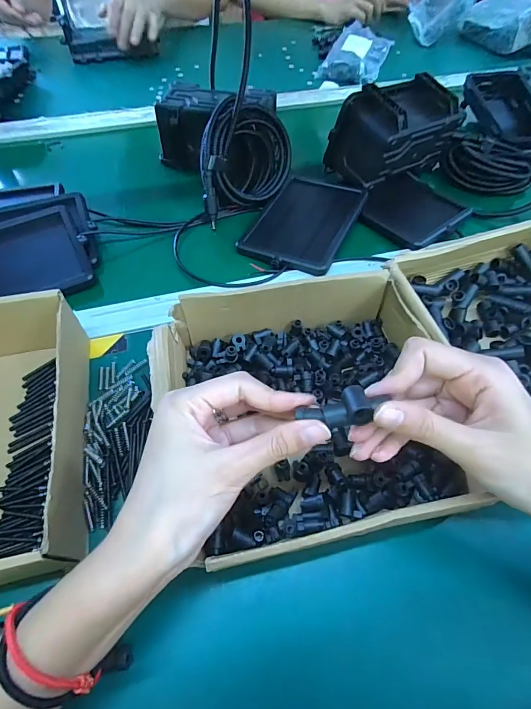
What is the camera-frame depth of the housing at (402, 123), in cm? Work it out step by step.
Edges: (323, 163), (462, 110)
Physical span across the view ≈ 20.2 cm
Apparent span = √((462 - 323)² + (163 - 110)²) = 149 px
Focal length ≈ 370 px
Depth = focal length · physical span / apparent span = 370 · 20.2 / 149 = 50.2 cm
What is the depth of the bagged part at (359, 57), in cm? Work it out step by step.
Edges: (368, 26), (339, 85)
Physical span across the view ≈ 13.2 cm
Apparent span = √((368 - 339)² + (85 - 26)²) = 66 px
Depth = focal length · physical span / apparent span = 370 · 13.2 / 66 = 74.0 cm
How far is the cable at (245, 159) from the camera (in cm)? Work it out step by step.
Edges: (246, 91), (245, 210)
Physical span across the view ≈ 14.9 cm
Apparent span = √((246 - 245)² + (210 - 91)²) = 119 px
Depth = focal length · physical span / apparent span = 370 · 14.9 / 119 = 46.3 cm
